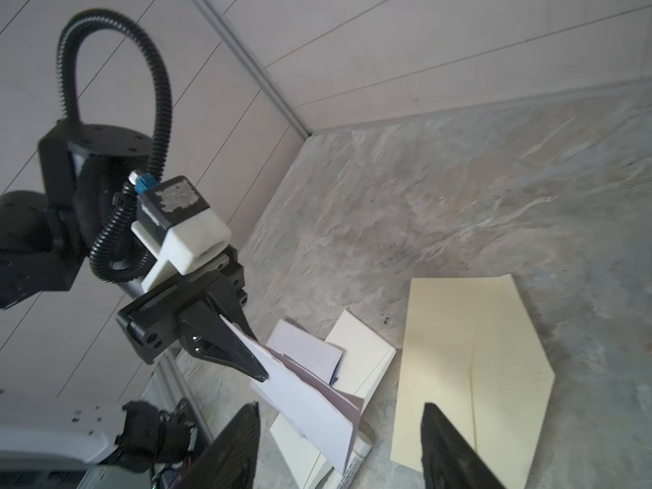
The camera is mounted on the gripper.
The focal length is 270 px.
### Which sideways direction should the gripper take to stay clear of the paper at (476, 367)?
Left.

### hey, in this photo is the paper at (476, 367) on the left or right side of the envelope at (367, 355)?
Right.

